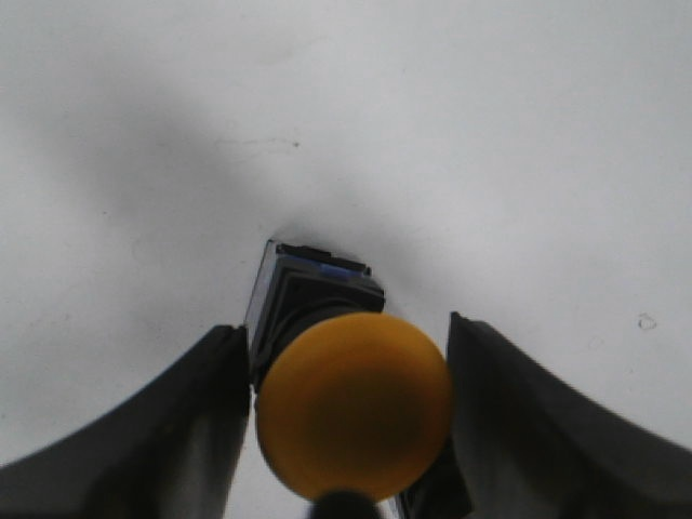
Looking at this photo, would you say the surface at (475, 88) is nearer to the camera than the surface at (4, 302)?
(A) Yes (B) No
B
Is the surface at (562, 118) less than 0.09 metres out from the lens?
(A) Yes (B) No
B
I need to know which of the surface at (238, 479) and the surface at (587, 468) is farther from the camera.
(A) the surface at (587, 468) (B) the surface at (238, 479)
B
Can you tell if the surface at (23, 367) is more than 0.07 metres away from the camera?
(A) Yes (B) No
A
